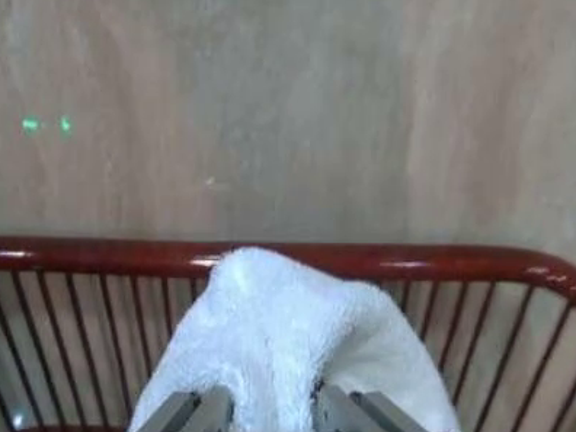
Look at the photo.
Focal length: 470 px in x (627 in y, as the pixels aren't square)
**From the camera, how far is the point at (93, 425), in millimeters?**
approx. 354 millimeters

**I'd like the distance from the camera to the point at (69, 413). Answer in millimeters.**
approx. 348 millimeters

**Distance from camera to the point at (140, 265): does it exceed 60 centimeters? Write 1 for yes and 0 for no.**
0

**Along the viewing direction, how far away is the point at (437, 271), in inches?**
approx. 10.8 inches

